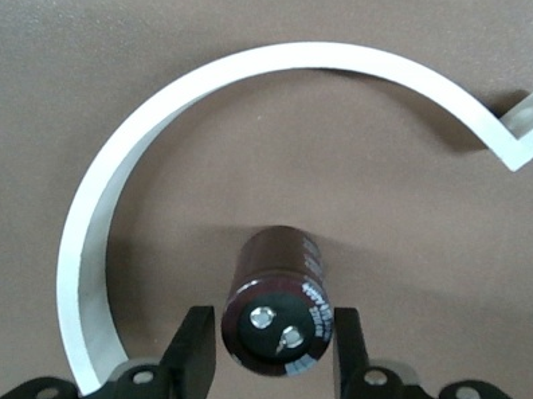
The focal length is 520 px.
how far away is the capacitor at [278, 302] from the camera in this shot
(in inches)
Close to 5.5 inches.
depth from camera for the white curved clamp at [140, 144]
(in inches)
The white curved clamp at [140, 144] sits about 6.2 inches away.
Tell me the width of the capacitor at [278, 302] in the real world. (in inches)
Close to 1.1 inches.
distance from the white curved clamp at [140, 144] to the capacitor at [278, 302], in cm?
The distance is about 6.4 centimeters.
